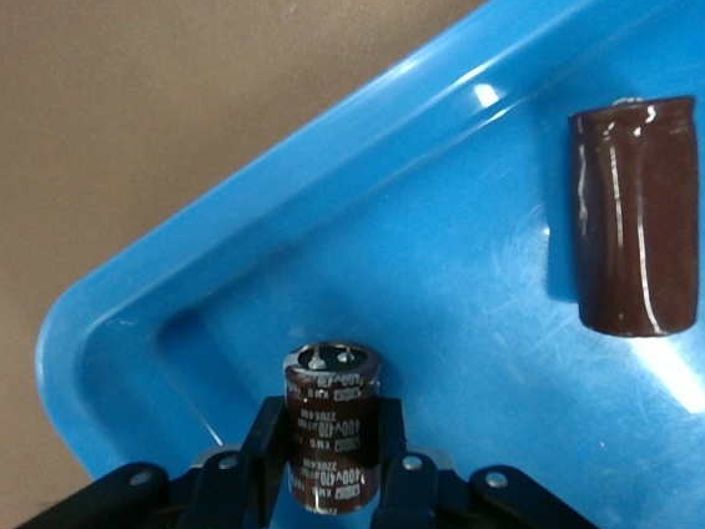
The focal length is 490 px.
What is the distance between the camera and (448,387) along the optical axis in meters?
0.165

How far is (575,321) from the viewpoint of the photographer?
15.5 centimetres

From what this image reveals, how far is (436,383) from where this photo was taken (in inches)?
6.51

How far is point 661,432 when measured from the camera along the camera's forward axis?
0.527ft

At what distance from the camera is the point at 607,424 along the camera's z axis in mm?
162

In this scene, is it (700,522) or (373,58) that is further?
(700,522)

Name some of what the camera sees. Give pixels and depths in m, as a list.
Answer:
- capacitor (331, 424): 0.141 m

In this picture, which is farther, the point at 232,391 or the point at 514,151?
the point at 232,391

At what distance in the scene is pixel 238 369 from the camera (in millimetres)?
172

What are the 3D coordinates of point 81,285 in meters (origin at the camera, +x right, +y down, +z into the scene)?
(-0.077, 0.006, 0.138)

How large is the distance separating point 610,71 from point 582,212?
0.141 feet

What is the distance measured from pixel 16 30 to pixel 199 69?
6.2 centimetres

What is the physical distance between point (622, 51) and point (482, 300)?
0.274 ft

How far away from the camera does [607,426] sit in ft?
0.532

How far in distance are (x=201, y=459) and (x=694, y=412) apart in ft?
0.515

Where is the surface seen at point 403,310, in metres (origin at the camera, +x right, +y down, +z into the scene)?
(0.017, 0.015, 0.160)

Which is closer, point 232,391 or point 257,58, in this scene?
point 257,58

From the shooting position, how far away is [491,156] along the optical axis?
0.146 metres
